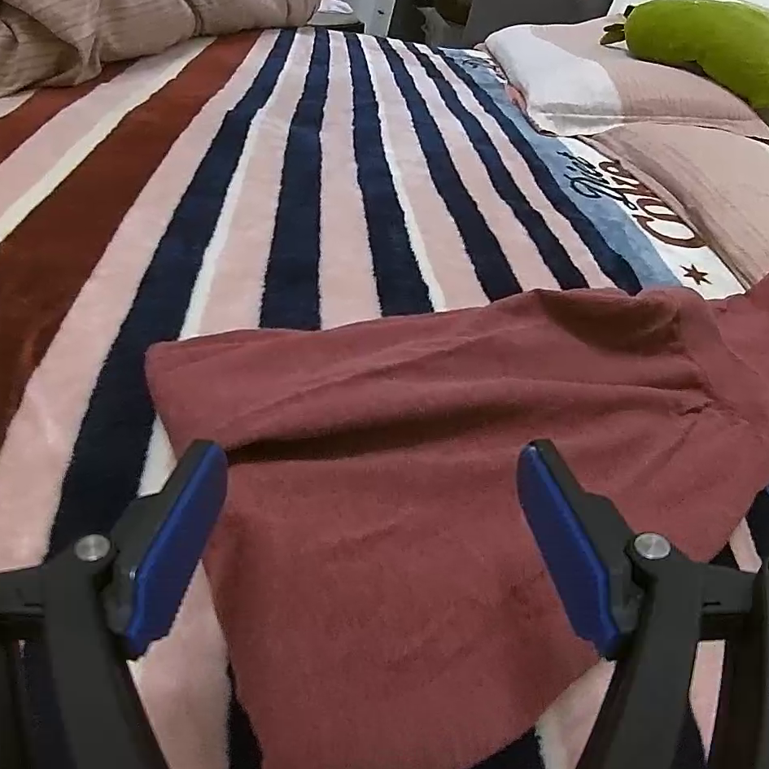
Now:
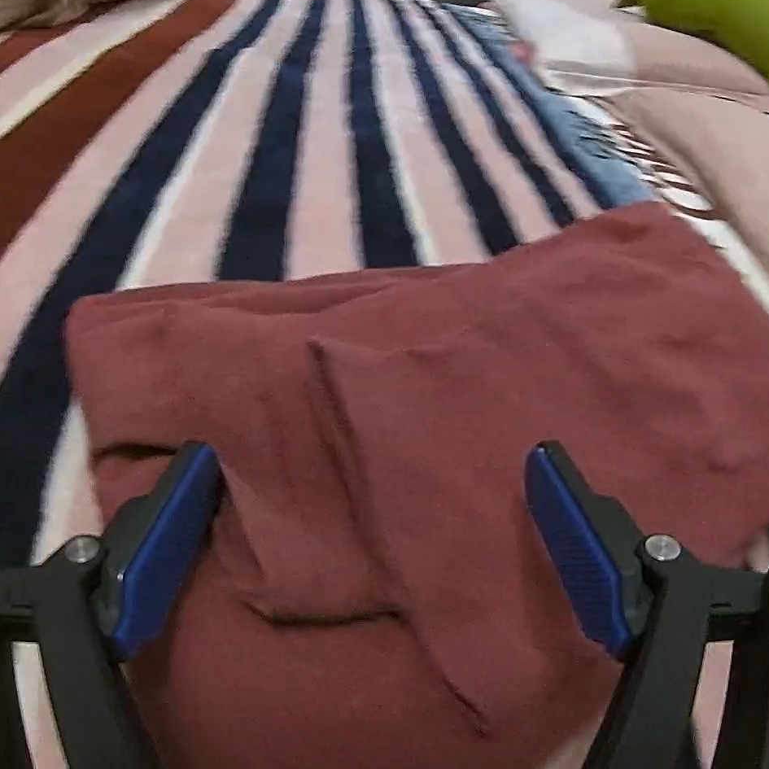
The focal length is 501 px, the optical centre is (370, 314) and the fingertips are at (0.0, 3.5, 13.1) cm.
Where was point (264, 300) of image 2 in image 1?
[315, 341]
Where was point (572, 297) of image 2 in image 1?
[562, 333]
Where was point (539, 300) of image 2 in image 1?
[535, 337]
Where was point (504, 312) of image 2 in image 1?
[507, 349]
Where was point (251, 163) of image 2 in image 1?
[278, 223]
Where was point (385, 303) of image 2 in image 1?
[407, 341]
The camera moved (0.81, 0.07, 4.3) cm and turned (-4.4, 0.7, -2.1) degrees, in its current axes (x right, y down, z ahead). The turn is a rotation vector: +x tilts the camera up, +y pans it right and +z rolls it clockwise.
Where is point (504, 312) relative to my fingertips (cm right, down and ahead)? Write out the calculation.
Match in image 1: (507, 349)
Lens distortion: small
With the camera's turn undone = (507, 349) rotated by (4.4, -0.7, 2.1) degrees = (499, 315)
Shift in x = 499 - 504 = -5 px, too small to triangulate
Depth by eye ~ 17.7 cm
Right of the camera ~ 4.9 cm
Down from the camera ~ -0.1 cm
From the fingertips = (right, down, depth) - fingertips = (4.9, -0.1, 17.7) - (0.0, 3.5, 13.1) = (4.9, -3.6, 4.6) cm
Between the fingers? no
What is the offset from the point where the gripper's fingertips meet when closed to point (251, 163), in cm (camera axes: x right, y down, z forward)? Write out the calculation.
Match in image 1: (278, 223)
Lens distortion: too large to triangulate
Depth by eye ~ 28.8 cm
Right of the camera ~ -7.3 cm
Down from the camera ~ -9.1 cm
From the fingertips = (right, down, depth) - fingertips = (-7.3, -9.1, 28.8) - (0.0, 3.5, 13.1) = (-7.3, -12.6, 15.7) cm
Between the fingers? no
